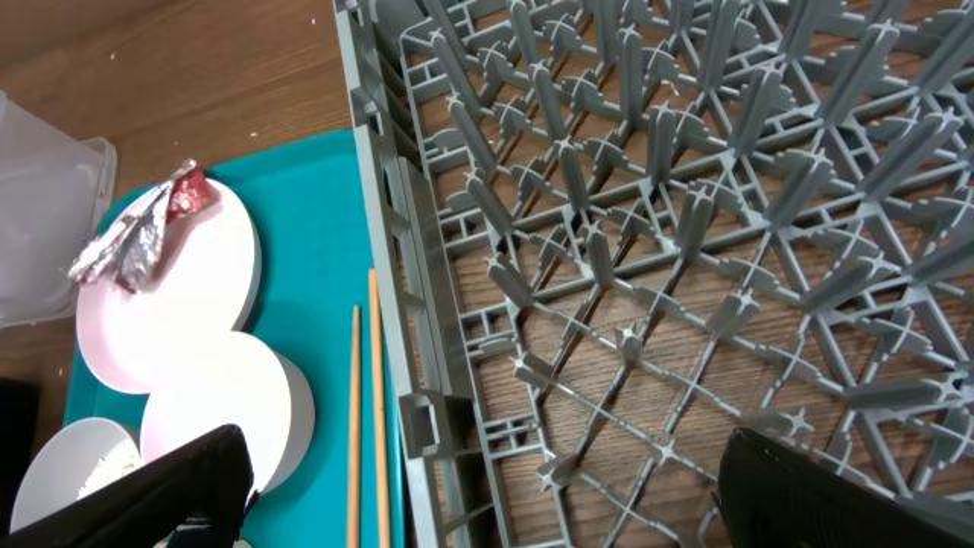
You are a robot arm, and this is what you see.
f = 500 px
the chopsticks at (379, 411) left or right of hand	left
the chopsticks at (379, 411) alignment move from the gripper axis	0.072 m to the left and 0.157 m down
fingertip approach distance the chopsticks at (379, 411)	0.197 m
